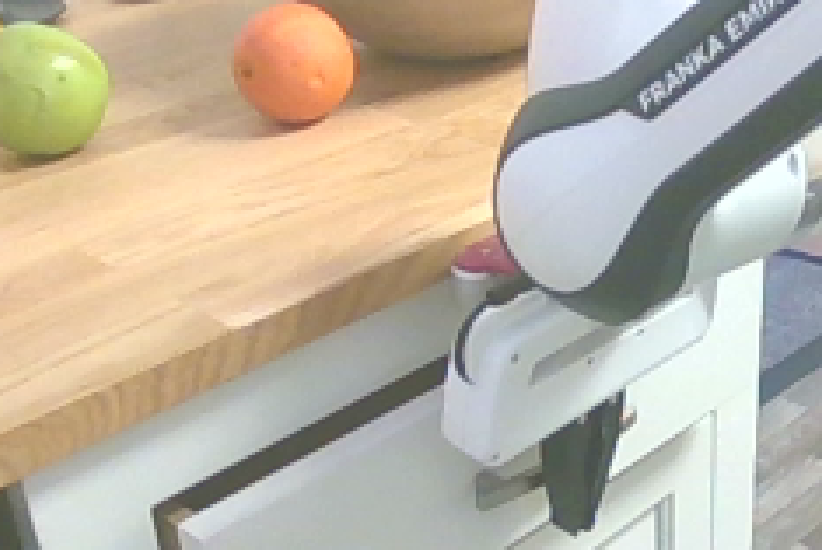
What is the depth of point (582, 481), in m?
0.787
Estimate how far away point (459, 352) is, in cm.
66.5
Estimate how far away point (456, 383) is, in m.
0.684
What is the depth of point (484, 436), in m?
0.683
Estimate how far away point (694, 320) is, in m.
0.799
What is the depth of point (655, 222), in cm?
52.1
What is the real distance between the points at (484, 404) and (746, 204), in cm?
18.5
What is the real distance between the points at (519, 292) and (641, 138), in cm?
18.2
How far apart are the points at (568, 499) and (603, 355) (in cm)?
10.4
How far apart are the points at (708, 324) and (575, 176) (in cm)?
29.4
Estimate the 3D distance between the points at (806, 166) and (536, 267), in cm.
12.6
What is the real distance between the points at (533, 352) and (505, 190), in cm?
13.9
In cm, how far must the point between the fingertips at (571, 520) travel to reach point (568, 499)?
2.9
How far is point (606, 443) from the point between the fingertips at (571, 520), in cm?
6.0
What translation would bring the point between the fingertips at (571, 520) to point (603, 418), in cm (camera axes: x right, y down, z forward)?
1.9, -6.3, -4.2
